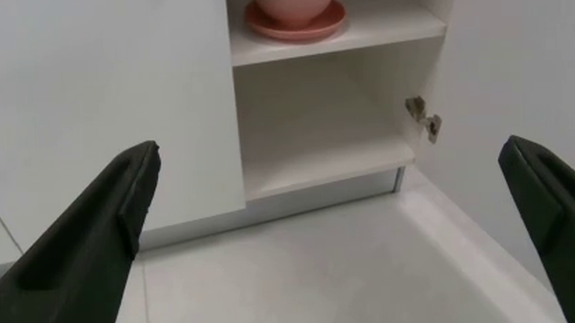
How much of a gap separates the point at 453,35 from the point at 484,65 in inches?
3.20

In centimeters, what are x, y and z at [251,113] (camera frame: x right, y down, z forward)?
(-7.5, -9.8, 95.0)

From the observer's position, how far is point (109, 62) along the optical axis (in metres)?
0.582

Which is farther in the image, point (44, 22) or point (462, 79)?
point (462, 79)

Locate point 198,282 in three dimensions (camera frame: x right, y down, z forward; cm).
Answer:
(-15.7, 21.6, 80.1)

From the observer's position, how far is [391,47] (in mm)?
902

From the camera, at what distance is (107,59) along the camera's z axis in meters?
0.580

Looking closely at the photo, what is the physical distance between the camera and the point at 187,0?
562 mm

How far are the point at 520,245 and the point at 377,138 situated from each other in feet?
1.102

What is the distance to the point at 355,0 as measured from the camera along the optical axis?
0.813 m

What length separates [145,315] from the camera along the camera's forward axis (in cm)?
75.5

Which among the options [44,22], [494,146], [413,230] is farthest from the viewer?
[413,230]

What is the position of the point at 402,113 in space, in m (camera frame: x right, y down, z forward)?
(0.231, -0.095, 0.911)

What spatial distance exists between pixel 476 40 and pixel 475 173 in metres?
0.219

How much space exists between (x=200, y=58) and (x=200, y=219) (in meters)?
0.339

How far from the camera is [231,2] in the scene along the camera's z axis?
801 mm

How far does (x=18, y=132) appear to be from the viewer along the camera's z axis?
60.7 cm

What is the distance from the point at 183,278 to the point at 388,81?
559mm

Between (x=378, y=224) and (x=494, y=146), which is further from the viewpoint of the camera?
(x=378, y=224)

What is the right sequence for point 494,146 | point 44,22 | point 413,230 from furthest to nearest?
point 413,230 > point 494,146 > point 44,22

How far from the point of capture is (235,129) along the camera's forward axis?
0.687m

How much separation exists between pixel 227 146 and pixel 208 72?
126 millimetres

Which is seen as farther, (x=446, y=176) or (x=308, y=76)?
(x=308, y=76)
